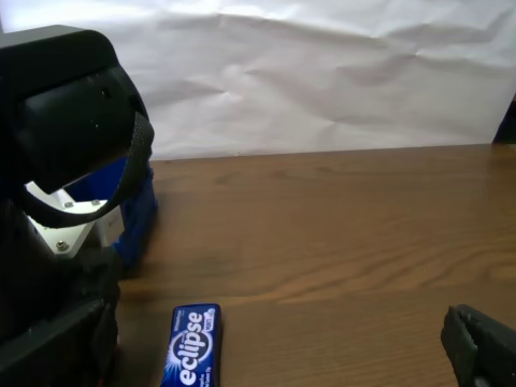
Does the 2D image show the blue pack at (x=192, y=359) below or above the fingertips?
Below.
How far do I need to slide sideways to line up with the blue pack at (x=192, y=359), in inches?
Left: 2.6 inches.
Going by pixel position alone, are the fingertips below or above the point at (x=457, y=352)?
Above.
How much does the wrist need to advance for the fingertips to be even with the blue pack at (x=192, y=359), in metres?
Around 0.092 metres.
